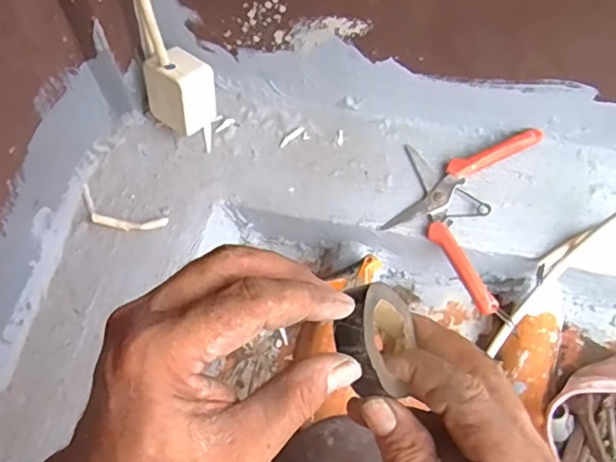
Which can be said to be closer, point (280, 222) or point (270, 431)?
point (270, 431)

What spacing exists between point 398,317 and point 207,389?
114 mm

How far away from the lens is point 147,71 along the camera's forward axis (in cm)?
54.3

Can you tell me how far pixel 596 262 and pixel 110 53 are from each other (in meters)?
0.488

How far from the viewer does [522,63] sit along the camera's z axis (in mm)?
497

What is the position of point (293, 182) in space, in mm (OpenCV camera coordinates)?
(-14, -50, 576)

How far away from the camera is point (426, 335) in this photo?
0.995 ft

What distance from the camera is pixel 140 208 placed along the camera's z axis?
56.7 centimetres

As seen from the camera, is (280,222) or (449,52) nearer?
(449,52)

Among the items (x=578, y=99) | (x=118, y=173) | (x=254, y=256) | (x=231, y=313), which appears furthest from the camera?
(x=118, y=173)

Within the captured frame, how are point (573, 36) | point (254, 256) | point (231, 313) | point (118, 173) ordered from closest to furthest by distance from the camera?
point (231, 313)
point (254, 256)
point (573, 36)
point (118, 173)

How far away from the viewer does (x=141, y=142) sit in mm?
594

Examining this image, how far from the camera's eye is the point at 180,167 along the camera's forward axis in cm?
58.3

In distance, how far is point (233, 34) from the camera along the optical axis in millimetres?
551

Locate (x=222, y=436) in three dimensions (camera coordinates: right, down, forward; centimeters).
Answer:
(-3.5, 8.4, 23.0)

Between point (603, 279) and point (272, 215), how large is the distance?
12.73 inches

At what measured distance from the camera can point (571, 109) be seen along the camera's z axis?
0.530 meters

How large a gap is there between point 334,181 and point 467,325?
0.202m

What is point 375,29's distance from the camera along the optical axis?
507 millimetres

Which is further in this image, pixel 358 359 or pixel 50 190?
pixel 50 190

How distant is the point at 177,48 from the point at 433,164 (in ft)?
0.898

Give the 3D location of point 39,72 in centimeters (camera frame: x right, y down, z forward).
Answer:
(-22.6, -13.3, 47.8)

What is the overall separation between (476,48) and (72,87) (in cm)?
36.6
